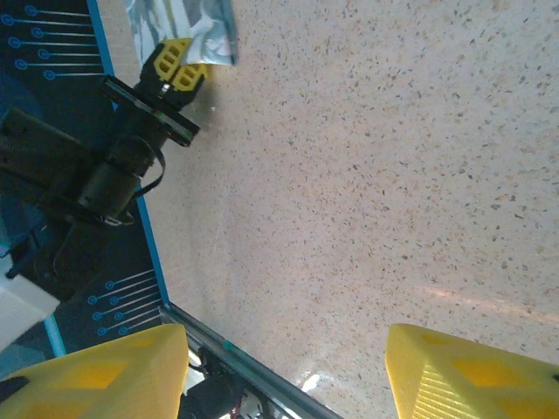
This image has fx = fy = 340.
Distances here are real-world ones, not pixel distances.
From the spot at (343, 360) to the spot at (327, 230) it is 5 inches.
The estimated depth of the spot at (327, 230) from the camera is 11 inches.
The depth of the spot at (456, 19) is 7 inches.
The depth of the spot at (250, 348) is 19 inches.
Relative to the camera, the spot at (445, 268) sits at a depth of 9 inches.
